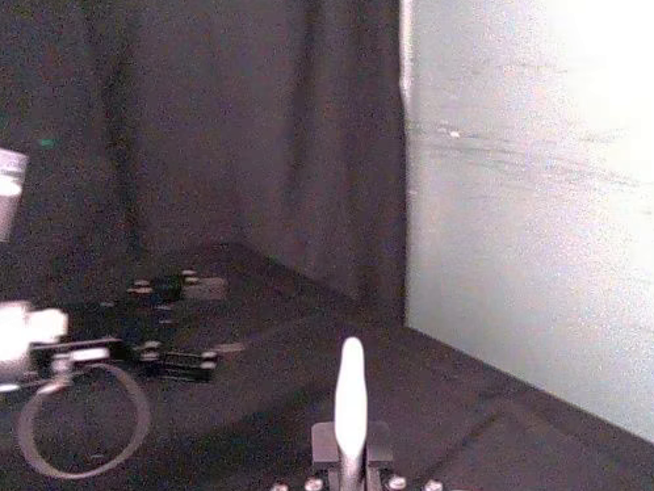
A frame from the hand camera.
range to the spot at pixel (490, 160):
814mm
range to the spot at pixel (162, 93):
790mm
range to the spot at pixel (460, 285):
922mm
